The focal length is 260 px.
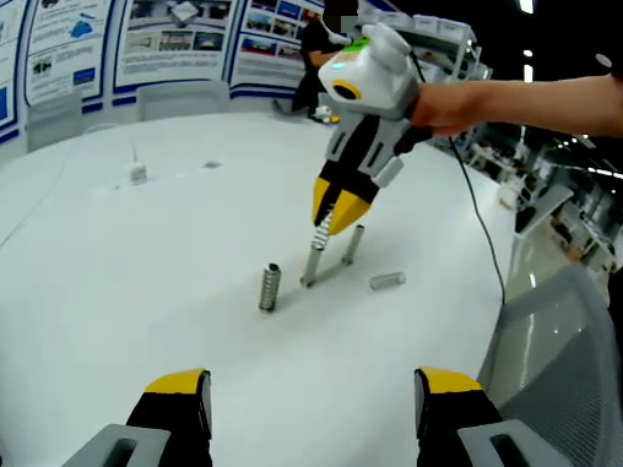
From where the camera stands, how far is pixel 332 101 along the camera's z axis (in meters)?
1.50

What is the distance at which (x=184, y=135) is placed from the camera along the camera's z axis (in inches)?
26.84

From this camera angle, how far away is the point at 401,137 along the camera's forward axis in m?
0.21

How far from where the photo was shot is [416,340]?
25.9 centimetres

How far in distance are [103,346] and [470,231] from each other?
708 millimetres

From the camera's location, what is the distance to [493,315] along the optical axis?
31.8 centimetres

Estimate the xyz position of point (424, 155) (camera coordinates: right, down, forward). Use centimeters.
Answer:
(59.0, -41.7, 122.6)

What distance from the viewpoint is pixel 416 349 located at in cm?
24.8

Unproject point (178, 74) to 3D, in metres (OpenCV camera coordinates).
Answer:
(-1.042, -1.290, 1.584)

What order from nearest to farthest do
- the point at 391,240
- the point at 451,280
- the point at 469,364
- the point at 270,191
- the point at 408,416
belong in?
the point at 408,416 < the point at 469,364 < the point at 451,280 < the point at 391,240 < the point at 270,191

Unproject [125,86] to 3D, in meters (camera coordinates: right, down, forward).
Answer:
(-1.365, -1.129, 1.332)

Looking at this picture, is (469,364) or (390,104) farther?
(469,364)

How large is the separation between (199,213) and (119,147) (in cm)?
44.5

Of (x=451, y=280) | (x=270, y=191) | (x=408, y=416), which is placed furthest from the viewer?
(x=270, y=191)

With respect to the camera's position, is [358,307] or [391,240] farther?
[391,240]

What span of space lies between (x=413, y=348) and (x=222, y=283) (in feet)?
0.73

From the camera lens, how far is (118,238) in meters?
0.28

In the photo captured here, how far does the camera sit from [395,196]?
59.3 cm

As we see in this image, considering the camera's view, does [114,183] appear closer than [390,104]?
No

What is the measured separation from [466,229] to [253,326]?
547 millimetres

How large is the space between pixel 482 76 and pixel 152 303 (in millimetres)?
3829

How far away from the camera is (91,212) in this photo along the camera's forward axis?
1.008ft

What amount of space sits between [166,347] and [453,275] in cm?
41.4
